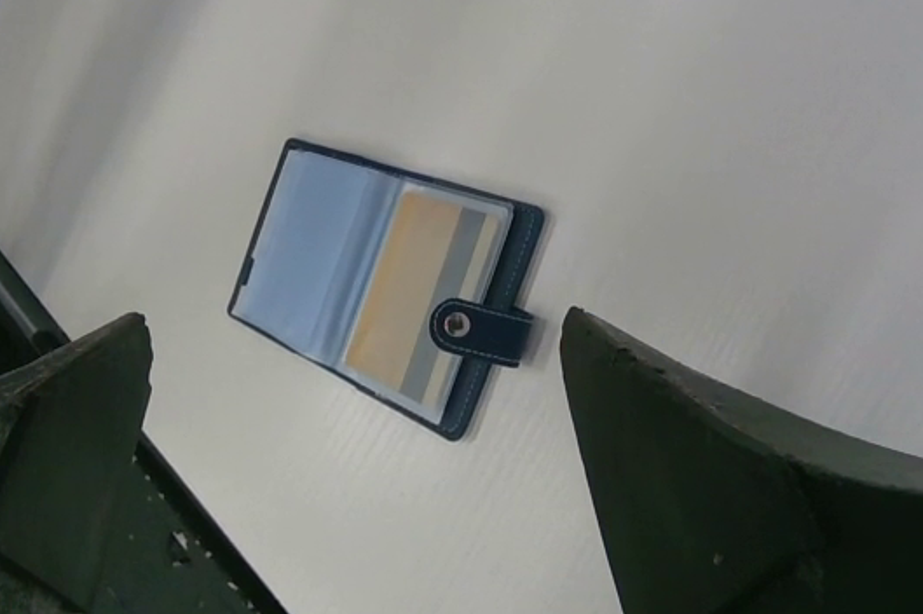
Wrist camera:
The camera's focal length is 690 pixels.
Q1. If the gripper fingers can only open to 60 mm, is the card holder located at (384, 272) narrow enough to fit between them? (yes/no)
A1. No.

Q2. In camera terms, the target is the thin credit card located at (442, 245): what left/right, up/down and forward/back move should the card holder located at (384, 272) make to get there?
A2. Right by 25 mm / up by 13 mm / back by 16 mm.

